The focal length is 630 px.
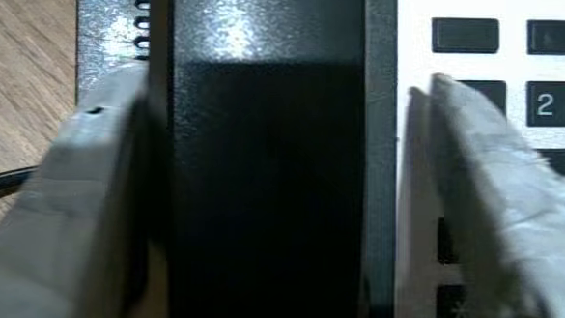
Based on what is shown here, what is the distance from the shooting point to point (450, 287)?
0.114m

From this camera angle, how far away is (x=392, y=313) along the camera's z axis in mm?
112

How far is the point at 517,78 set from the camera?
0.446ft

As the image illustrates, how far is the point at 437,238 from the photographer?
113 mm

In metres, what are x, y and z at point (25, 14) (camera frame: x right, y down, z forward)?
(-0.073, -0.041, 0.173)

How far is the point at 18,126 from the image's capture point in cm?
17.3

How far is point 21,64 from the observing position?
17.3 centimetres

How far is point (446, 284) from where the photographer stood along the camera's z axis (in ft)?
0.373

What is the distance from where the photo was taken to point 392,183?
11.2 cm

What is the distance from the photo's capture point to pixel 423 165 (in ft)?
0.371

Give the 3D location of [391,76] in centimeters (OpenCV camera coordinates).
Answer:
(2.0, -1.5, 11.9)
